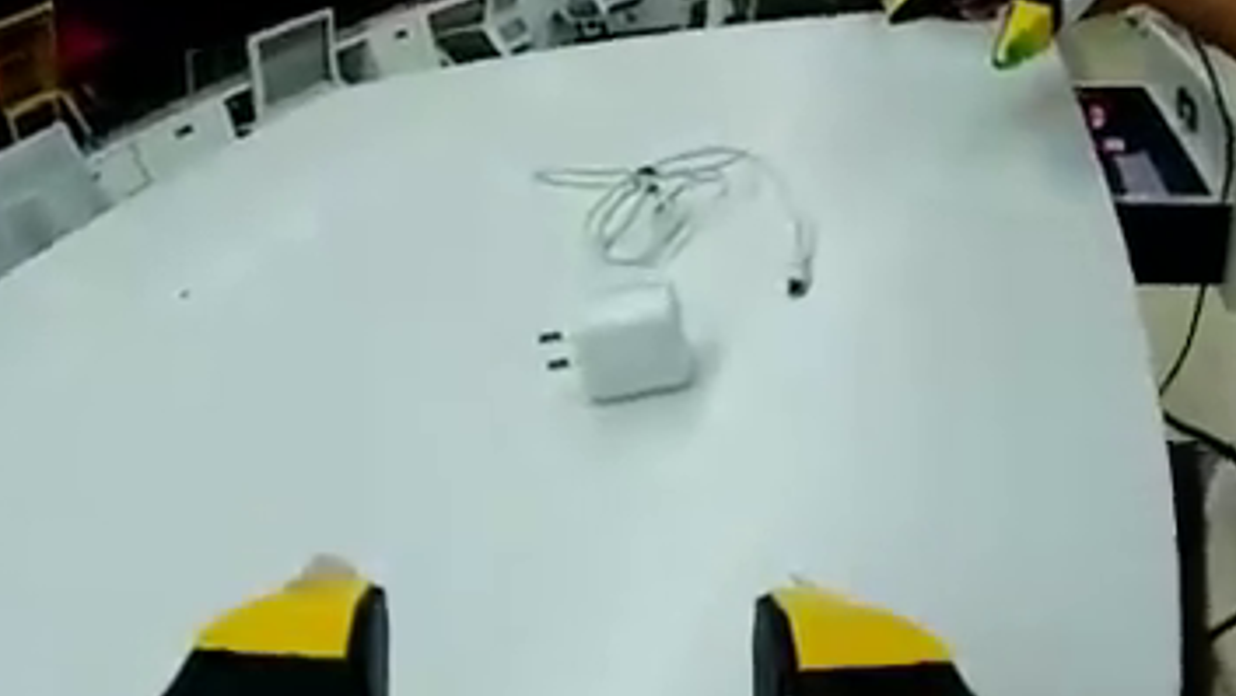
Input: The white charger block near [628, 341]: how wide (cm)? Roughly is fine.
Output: 4 centimetres
